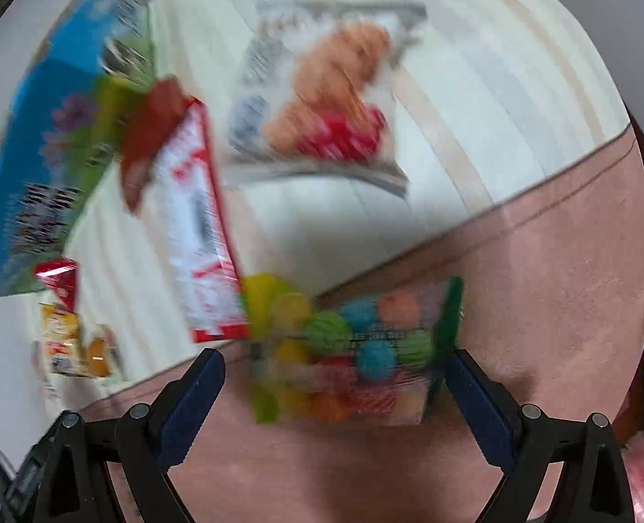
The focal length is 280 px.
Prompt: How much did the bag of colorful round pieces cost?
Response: Can't tell from the photo.

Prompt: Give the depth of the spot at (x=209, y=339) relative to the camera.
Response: 14.3 cm

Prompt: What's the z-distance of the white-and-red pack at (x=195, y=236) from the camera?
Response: 14.0 cm

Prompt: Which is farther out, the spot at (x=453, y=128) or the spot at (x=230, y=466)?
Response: the spot at (x=230, y=466)

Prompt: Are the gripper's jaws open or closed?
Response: Open.

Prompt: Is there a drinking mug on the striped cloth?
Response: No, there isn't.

